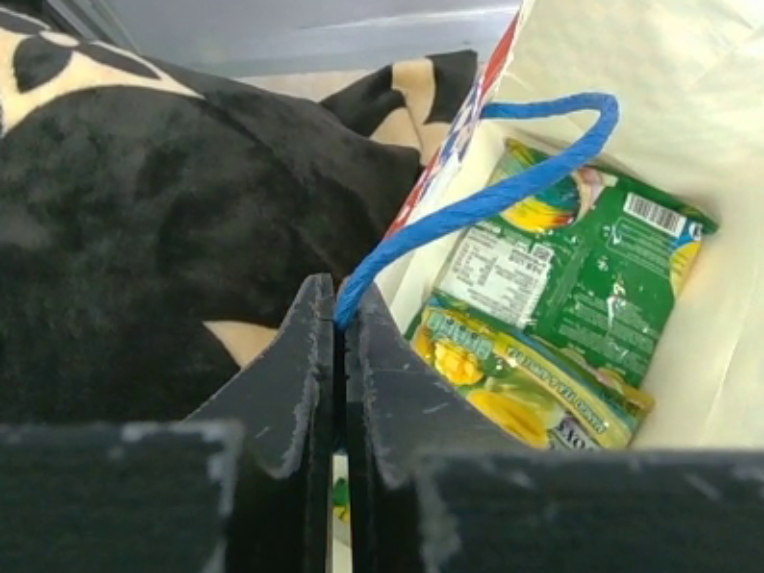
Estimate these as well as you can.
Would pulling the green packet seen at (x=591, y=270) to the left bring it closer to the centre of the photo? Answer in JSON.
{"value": "yes"}
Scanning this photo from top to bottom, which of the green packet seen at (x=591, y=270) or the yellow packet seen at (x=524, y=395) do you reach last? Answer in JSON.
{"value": "the yellow packet"}
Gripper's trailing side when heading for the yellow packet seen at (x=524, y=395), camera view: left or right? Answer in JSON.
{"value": "left"}
